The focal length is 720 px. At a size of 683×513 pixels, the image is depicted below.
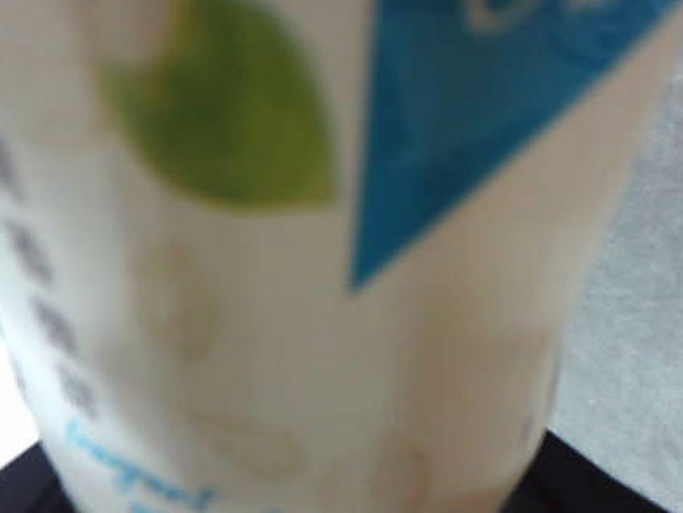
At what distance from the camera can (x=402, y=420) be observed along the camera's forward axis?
0.067 metres

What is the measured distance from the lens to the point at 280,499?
0.067 metres

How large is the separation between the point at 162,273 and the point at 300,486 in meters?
0.026

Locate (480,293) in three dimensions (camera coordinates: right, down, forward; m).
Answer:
(0.013, 0.003, 0.068)

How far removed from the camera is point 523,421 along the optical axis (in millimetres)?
100

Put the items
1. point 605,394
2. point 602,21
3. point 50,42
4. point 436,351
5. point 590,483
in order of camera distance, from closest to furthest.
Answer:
point 50,42
point 436,351
point 590,483
point 602,21
point 605,394

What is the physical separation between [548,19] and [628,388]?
11.31 inches

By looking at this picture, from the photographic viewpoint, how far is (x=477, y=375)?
0.074 meters

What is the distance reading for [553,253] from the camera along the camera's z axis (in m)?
0.219

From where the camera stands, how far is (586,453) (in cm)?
37.5

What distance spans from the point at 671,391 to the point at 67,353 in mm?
294

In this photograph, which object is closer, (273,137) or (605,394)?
(273,137)

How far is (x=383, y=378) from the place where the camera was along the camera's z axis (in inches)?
2.47

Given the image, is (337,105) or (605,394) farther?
(605,394)

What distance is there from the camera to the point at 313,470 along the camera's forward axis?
6.6 cm

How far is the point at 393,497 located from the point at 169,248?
0.036 m

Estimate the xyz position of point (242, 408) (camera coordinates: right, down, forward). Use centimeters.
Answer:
(-0.8, 1.3, 6.1)

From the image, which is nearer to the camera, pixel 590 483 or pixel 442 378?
pixel 442 378

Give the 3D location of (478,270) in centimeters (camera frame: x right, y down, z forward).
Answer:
(1.2, 0.1, 6.6)

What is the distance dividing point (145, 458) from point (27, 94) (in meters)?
0.035

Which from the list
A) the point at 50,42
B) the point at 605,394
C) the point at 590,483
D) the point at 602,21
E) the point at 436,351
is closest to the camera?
the point at 50,42

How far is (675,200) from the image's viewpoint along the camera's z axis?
0.807ft
